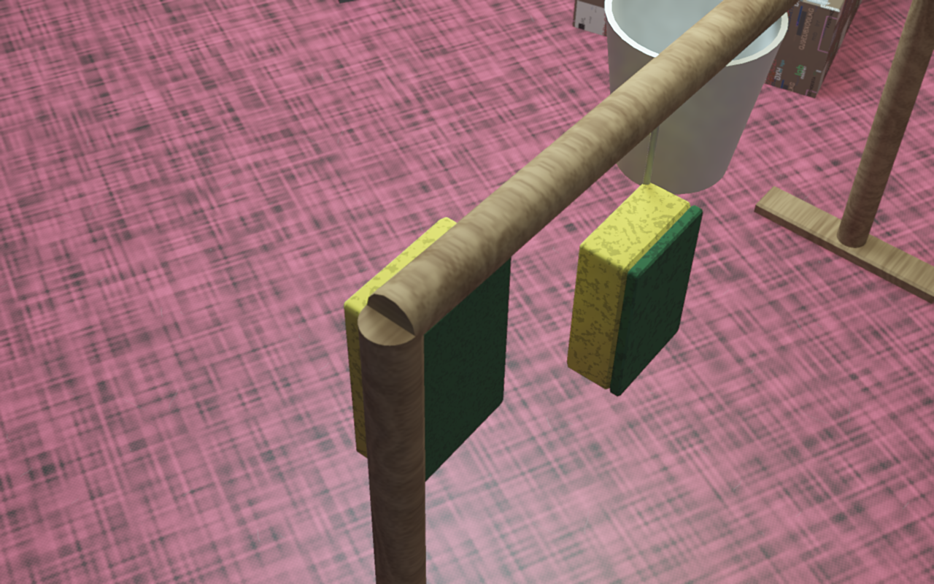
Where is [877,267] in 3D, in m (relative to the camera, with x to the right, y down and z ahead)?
(0.324, -0.019, 1.010)

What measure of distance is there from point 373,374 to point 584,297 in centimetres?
15.4

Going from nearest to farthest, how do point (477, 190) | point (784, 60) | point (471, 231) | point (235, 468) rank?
point (471, 231) → point (235, 468) → point (477, 190) → point (784, 60)

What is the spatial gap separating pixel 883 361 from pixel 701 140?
395 mm

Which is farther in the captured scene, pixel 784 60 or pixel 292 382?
pixel 784 60

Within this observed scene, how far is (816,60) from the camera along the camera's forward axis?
113.9 centimetres

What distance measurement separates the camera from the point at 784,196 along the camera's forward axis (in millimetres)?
1060

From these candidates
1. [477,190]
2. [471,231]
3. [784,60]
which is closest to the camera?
[471,231]

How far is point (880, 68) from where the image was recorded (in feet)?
3.936

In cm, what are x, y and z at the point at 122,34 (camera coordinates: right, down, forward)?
(-32.8, -24.5, 121.5)

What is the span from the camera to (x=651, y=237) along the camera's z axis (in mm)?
581

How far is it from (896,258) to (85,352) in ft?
2.074

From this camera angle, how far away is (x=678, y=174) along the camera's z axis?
65.9 cm

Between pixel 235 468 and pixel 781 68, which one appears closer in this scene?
pixel 235 468

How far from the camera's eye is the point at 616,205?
1067 millimetres

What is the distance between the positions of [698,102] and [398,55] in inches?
24.62

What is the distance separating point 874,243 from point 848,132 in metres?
0.152

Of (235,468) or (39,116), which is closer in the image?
(235,468)

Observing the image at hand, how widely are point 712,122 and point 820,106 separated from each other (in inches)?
22.63

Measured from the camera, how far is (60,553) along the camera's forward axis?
32.83 inches

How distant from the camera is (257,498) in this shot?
2.838 ft

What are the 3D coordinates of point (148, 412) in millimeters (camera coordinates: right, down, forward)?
(-228, 86, 913)

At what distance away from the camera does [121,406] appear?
0.916 meters
